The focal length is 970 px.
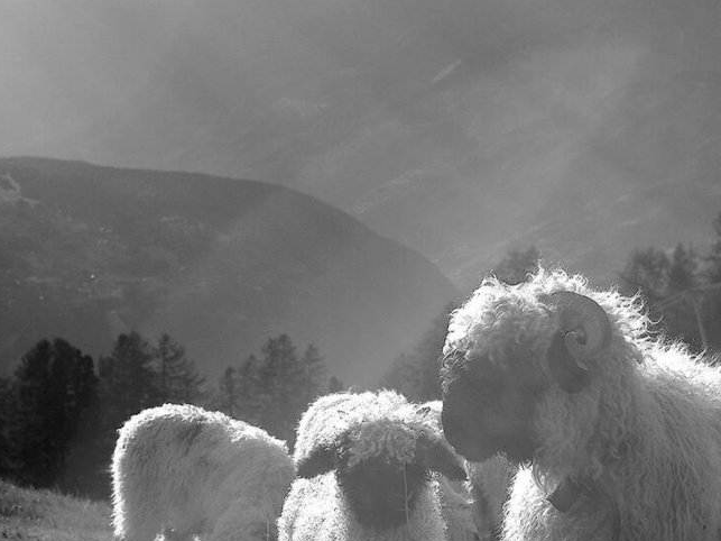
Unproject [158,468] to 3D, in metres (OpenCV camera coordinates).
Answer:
(-2.99, 2.94, 14.24)

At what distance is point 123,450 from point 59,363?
1967 inches

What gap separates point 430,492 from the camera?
25.0 ft

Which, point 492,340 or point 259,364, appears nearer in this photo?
point 492,340

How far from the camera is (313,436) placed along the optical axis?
32.1 feet

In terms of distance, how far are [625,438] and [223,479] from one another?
8218mm

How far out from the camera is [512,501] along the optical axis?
737 centimetres

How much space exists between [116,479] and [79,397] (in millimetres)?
49101

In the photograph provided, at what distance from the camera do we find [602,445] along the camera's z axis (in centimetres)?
663

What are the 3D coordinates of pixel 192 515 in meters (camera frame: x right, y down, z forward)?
(-2.43, 3.54, 13.89)

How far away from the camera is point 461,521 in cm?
1330

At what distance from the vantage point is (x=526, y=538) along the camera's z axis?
6.96 metres

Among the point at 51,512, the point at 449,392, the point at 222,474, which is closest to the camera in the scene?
the point at 449,392

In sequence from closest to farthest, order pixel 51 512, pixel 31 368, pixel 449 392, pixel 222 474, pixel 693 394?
1. pixel 449 392
2. pixel 693 394
3. pixel 222 474
4. pixel 51 512
5. pixel 31 368

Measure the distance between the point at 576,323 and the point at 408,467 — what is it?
1.75 meters

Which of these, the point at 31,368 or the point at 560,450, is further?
the point at 31,368

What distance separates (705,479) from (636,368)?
870mm

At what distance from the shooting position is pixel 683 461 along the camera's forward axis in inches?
266

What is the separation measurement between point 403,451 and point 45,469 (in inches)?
2210

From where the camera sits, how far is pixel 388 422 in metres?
7.43

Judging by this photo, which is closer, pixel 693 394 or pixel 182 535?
pixel 693 394

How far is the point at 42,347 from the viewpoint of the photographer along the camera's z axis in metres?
64.9

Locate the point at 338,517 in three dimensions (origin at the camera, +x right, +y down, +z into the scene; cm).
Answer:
(-18, 189, 742)
